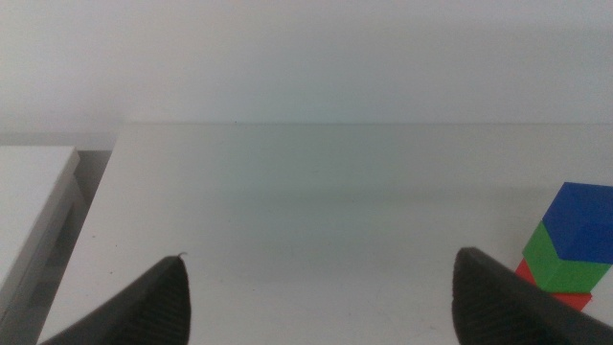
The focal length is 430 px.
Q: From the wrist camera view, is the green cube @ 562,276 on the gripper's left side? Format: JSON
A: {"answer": false}
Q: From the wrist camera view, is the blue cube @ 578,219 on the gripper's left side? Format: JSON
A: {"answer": false}
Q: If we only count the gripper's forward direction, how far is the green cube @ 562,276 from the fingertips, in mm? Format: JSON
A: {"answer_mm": 237}
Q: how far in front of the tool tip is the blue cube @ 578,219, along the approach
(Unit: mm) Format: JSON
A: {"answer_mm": 225}
